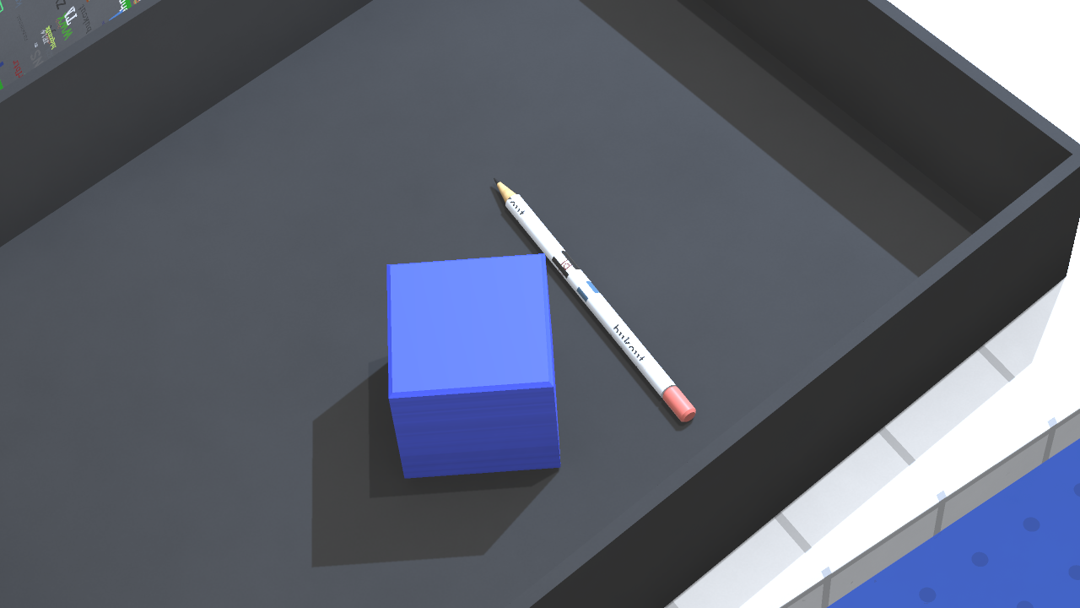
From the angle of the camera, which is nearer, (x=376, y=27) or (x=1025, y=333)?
(x=1025, y=333)

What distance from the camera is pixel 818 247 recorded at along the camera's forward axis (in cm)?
89.8

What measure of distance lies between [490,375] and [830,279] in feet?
0.520

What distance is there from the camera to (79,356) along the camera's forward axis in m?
0.887

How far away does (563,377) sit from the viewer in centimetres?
87.0

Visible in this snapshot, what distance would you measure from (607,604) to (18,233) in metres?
0.301

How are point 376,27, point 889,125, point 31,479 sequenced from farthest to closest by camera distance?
point 376,27
point 889,125
point 31,479

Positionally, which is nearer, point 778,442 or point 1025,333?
point 778,442

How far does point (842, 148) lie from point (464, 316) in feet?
0.637

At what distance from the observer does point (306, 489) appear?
84.8 cm

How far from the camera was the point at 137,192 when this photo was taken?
0.931 m

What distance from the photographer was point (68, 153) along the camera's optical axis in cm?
91.2

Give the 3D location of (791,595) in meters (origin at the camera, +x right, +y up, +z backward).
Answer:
(0.089, -0.103, -0.818)

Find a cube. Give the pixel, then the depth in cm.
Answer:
[472, 366], 80.6 cm

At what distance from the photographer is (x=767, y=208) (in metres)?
0.910

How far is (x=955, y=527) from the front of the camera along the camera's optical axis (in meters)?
1.811

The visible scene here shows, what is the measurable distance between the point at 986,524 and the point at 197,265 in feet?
3.417

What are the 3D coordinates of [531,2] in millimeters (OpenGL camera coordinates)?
(-4, 127, -979)
